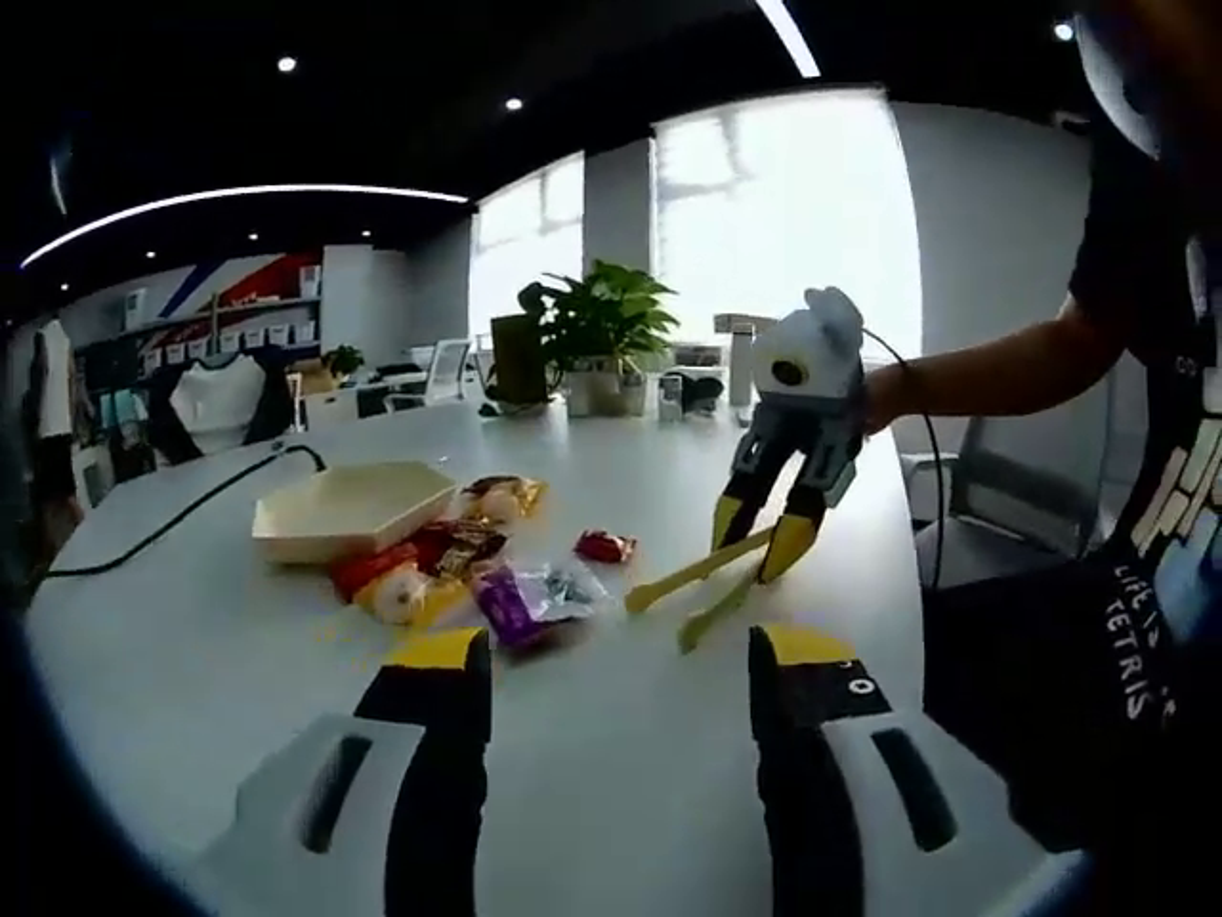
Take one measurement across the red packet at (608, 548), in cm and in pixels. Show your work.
Actual size ≈ 4.0 cm
Endpoints: (576, 541), (630, 553)
Size in pixels = √((630 - 576)² + (553 - 541)²) = 55 px
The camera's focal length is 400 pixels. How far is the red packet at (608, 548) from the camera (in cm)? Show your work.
Depth = focal length · actual size / size in pixels = 400 · 4.0 / 55 = 29.1 cm
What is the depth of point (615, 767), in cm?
11.5
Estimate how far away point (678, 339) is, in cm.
249.5
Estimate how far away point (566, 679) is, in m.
0.163
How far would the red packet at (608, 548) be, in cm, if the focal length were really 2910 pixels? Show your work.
Depth = focal length · actual size / size in pixels = 2910 · 4.0 / 55 = 211.6 cm
